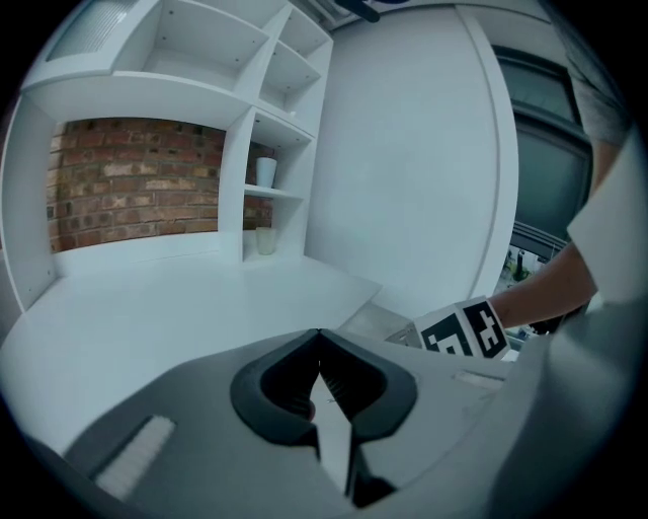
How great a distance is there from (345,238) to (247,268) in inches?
24.15

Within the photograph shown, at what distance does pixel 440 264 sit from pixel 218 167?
1.122 meters

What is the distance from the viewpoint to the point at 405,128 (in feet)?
1.911

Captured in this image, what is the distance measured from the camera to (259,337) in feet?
0.712

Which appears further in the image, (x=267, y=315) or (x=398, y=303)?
(x=398, y=303)

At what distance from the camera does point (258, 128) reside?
0.438m

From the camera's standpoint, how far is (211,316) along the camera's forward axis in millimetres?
231

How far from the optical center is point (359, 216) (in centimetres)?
83.7

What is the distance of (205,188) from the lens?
1.758ft

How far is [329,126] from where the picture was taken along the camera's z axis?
829 millimetres

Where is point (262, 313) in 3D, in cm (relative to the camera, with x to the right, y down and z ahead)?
(-11.5, 10.6, 27.1)

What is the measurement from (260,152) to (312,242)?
25.70 inches

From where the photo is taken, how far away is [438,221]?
597mm

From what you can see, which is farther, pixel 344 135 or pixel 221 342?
pixel 344 135

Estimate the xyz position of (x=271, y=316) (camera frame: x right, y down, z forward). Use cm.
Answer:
(-9.6, 11.0, 26.8)

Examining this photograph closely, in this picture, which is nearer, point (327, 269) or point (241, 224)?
point (241, 224)

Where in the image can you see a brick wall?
(132, 182)

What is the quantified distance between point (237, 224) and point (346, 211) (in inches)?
24.84
